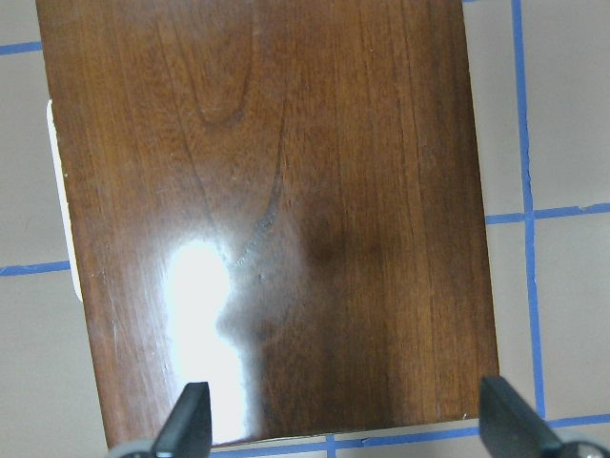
<question>Camera-to-pixel x=532, y=114 range?</question>
<answer>About 18.9 inches</answer>
<question>Camera-to-pixel x=296, y=355 range?</question>
<answer>About 11.3 inches</answer>
<question>Camera-to-pixel x=54, y=286 range?</question>
<answer>About 19.8 inches</answer>
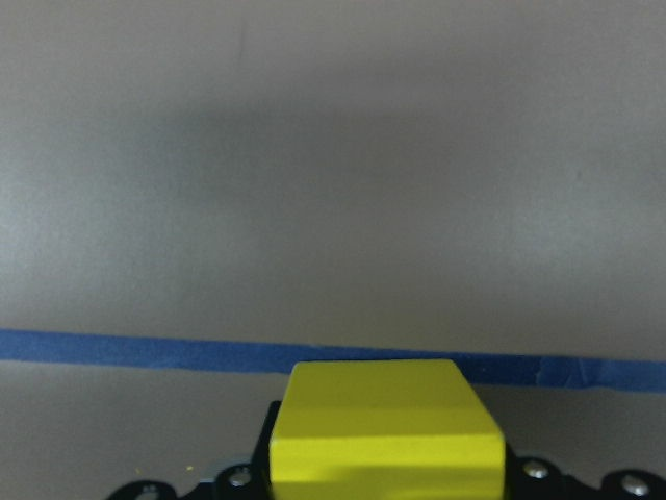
<question>Camera-to-pixel x=317, y=52 range?</question>
<answer>About 5.7 inches</answer>
<question>Camera-to-pixel x=463, y=331 range?</question>
<answer>About 5.9 inches</answer>
<question>Camera-to-pixel x=606, y=333 range?</question>
<answer>About 5.9 inches</answer>
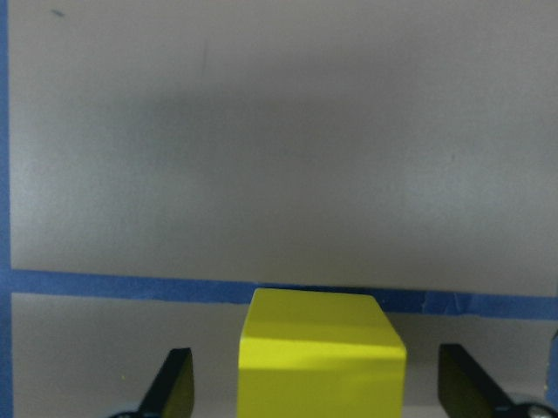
<question>Camera-to-pixel x=392, y=50 range?</question>
<answer>About 6.3 inches</answer>
<question>Camera-to-pixel x=41, y=56 range?</question>
<answer>About 6.5 inches</answer>
<question>Camera-to-pixel x=81, y=115 range?</question>
<answer>About 6.6 inches</answer>
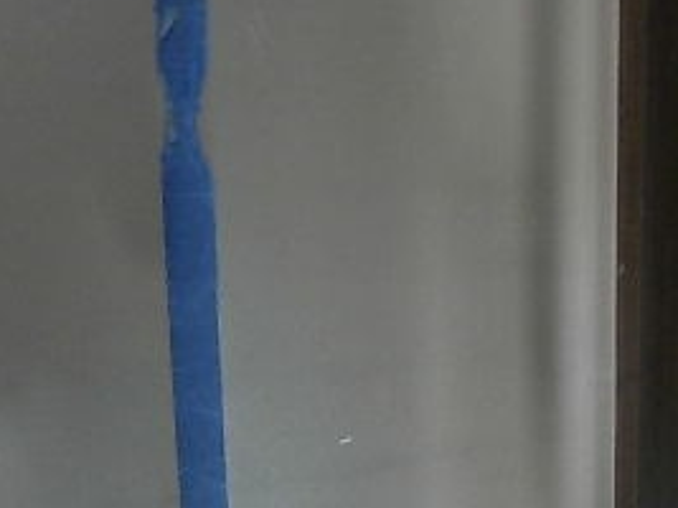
<question>Camera-to-pixel x=69, y=316 range?</question>
<answer>About 9.4 inches</answer>
<question>Camera-to-pixel x=405, y=166 range?</question>
<answer>About 9.9 inches</answer>
<question>Camera-to-pixel x=222, y=293 range?</question>
<answer>About 9.7 inches</answer>
